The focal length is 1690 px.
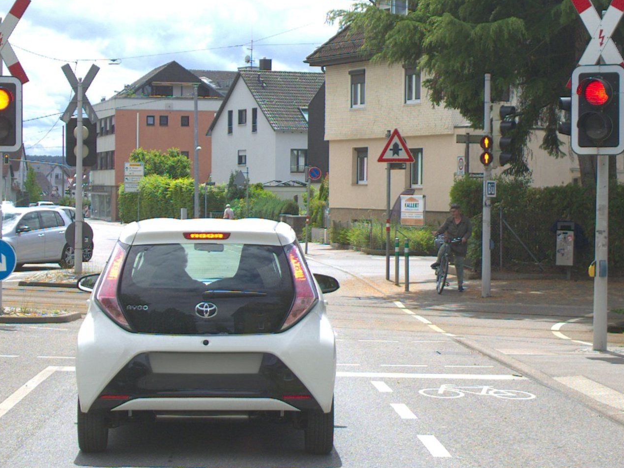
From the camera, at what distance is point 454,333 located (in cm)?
2397

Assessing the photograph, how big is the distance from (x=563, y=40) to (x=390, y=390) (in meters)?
19.5

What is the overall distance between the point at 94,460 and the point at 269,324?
136cm

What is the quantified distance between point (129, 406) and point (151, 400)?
0.15 meters

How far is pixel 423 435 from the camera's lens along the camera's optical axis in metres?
11.8

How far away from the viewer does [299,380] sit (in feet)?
33.0

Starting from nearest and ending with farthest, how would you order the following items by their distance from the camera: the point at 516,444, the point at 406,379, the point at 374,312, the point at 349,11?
1. the point at 516,444
2. the point at 406,379
3. the point at 374,312
4. the point at 349,11

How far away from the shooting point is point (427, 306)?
1155 inches

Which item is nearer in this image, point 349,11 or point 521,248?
point 349,11

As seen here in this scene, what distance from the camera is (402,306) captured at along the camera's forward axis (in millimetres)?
29601

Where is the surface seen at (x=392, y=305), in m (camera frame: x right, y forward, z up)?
(1.40, 29.64, -1.25)

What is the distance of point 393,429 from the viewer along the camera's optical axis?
12195 mm

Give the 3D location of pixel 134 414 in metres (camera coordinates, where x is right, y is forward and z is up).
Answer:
(-1.06, 10.05, -1.07)

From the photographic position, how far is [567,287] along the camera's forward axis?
32.8m

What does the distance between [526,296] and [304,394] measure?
21.3 metres

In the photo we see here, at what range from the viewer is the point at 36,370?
1619 centimetres

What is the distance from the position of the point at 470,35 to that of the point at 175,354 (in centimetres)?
2115

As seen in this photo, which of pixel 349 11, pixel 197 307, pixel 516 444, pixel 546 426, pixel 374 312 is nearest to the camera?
pixel 197 307

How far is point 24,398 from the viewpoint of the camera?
13.7 m

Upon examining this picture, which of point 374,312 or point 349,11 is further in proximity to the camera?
point 349,11

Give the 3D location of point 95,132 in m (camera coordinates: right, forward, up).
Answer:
(-4.53, 35.33, 2.12)

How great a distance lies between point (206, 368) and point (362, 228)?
1947 inches
